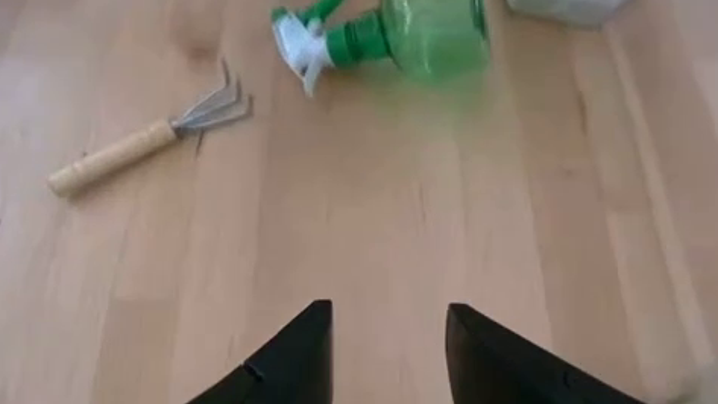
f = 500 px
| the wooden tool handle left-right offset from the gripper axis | 18.8cm to the left |
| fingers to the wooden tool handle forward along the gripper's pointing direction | 25.0cm |
